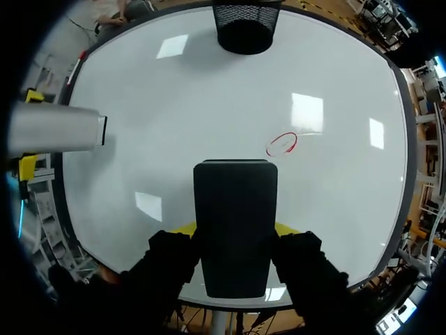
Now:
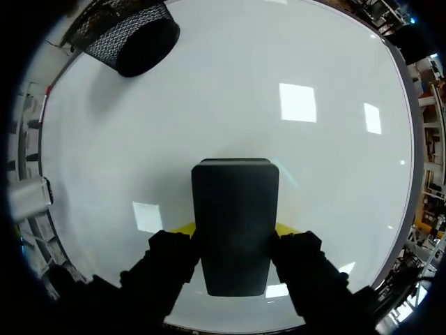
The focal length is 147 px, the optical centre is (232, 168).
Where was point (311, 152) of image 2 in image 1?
[347, 126]
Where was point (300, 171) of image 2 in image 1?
[342, 135]
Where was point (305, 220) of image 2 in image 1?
[345, 166]
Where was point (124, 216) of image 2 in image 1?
[217, 155]
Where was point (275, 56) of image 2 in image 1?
[329, 72]
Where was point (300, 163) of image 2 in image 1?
[342, 130]
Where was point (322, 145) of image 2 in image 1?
[351, 124]
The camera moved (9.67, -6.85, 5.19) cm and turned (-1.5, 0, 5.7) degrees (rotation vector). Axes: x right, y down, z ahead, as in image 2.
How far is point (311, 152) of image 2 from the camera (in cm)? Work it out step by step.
In image 1: (347, 126)
Lens distortion: too large to triangulate
Estimated depth ~ 10.5 cm
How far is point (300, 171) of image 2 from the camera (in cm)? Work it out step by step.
In image 1: (342, 135)
Lens distortion: too large to triangulate
Estimated depth ~ 10.8 cm
